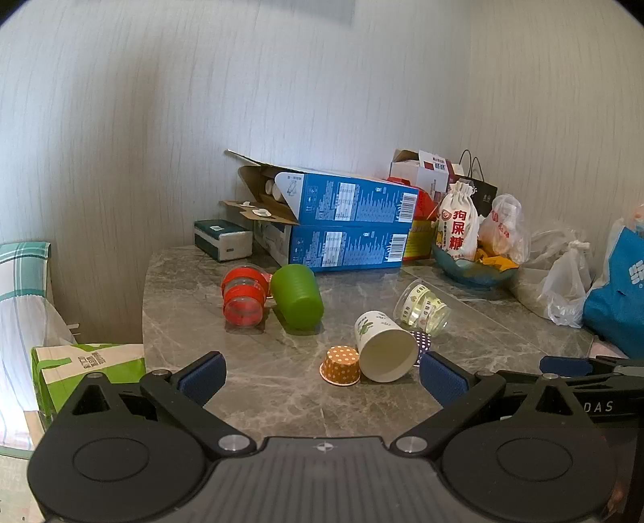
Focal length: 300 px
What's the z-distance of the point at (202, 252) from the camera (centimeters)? 67.1 centimeters
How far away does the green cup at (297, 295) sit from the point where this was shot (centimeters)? 40.8 centimeters
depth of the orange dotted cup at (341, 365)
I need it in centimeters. 32.4 centimeters
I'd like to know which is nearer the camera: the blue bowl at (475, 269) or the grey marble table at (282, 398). the grey marble table
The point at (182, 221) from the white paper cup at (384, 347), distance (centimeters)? 59.3 centimeters
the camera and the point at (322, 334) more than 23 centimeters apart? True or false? true
